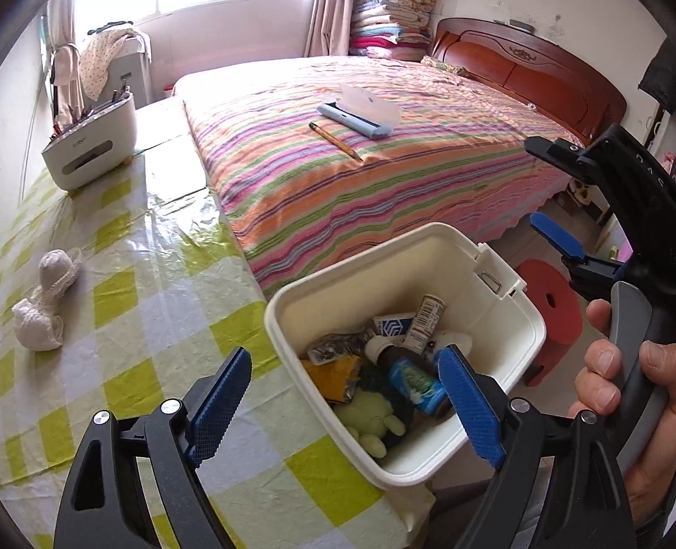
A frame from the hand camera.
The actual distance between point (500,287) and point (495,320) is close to 3.8 centimetres.
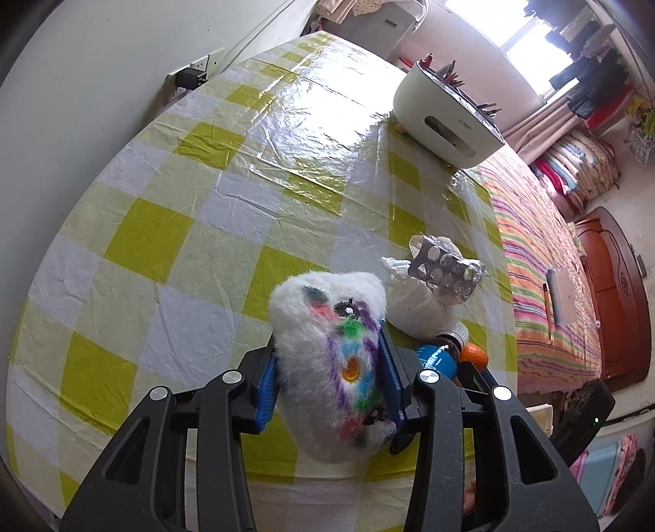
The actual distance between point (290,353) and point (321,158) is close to 22.6 centimetres.
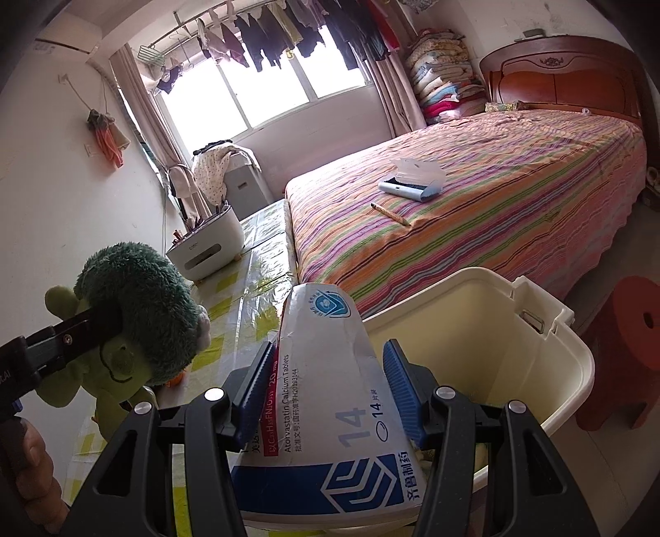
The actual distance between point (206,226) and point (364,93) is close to 276.8 centimetres.
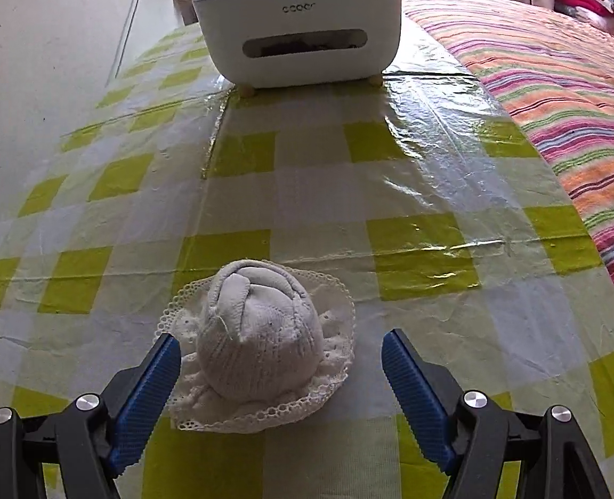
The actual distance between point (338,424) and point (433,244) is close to 11.0 centimetres.
